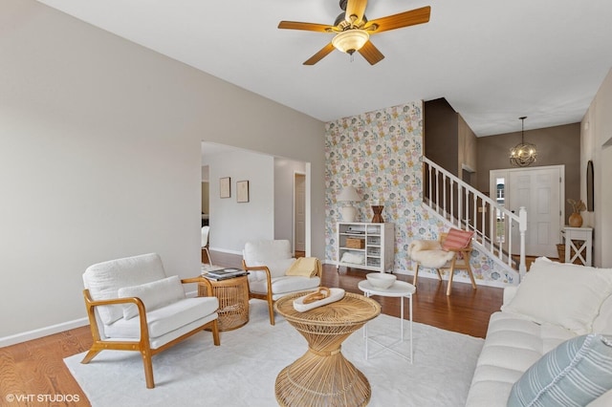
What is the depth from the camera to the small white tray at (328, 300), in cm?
206.2
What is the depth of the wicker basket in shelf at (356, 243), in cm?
551.2
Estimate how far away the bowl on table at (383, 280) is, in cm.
243.1
